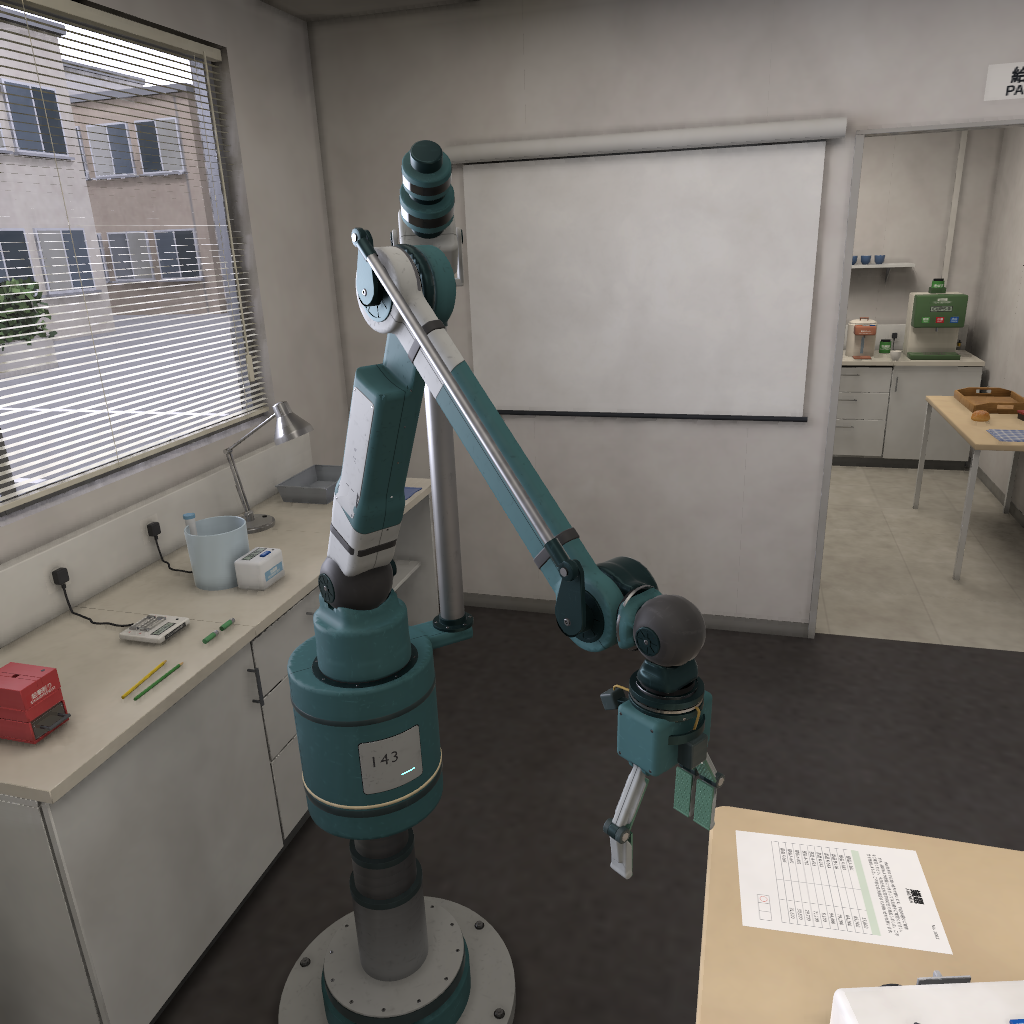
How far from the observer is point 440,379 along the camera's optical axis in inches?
42.85

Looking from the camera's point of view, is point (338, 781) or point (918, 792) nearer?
point (338, 781)

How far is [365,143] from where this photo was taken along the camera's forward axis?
3.350m

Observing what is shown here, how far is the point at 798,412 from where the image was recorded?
10.532ft

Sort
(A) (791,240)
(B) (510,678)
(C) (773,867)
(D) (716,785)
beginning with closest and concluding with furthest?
(D) (716,785)
(C) (773,867)
(A) (791,240)
(B) (510,678)

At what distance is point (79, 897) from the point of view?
1.570 m

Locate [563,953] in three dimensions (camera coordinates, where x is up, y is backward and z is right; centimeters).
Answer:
(-113.0, -202.3, 13.2)

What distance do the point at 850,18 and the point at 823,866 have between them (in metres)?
2.789

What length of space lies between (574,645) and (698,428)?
1.095 metres

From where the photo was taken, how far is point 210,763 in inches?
76.72

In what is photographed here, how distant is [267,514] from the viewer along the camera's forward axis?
2.922 metres

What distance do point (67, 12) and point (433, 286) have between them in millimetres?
1830

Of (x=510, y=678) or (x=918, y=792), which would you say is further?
(x=510, y=678)

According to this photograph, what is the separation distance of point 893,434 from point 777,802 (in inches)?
159.84

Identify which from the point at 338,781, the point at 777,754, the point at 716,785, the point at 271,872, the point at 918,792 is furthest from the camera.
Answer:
the point at 777,754

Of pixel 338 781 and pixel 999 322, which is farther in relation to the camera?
pixel 999 322

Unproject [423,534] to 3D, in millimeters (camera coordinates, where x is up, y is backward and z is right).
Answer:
(-96, -3358, -376)

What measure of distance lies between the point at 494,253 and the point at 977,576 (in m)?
2.931

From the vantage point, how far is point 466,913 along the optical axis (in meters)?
2.098

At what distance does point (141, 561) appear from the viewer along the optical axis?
245.7 centimetres

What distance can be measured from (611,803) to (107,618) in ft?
5.286

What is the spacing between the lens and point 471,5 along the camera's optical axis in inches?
120.63

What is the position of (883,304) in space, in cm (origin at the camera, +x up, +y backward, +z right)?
(158.7, -604.6, 284.1)
